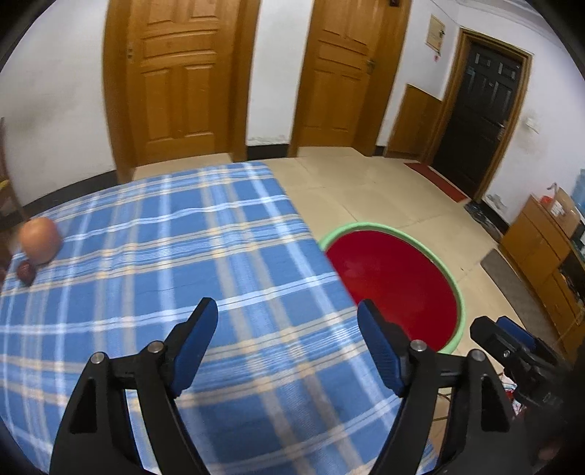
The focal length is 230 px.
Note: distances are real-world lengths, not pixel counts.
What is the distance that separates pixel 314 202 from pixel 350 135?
121.9 centimetres

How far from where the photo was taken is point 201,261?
0.235m

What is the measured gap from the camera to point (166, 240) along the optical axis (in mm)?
247

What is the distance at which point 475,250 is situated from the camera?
4.139 feet

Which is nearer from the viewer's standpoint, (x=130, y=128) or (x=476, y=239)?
(x=130, y=128)

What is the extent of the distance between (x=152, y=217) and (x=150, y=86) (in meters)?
1.495

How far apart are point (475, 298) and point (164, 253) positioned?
143.4 centimetres

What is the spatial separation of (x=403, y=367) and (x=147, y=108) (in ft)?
5.901

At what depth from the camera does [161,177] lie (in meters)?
0.343

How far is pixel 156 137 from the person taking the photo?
4.371 feet

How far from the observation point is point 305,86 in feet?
4.406

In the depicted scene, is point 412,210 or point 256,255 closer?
point 256,255

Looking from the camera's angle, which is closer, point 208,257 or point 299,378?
point 299,378

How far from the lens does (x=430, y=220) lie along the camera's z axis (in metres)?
1.422

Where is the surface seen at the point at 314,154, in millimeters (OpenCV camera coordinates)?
(216, -763, 1858)

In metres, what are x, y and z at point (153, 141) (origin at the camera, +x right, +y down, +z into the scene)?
(-1.025, -0.753, 1.336)

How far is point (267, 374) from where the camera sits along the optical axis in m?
0.163

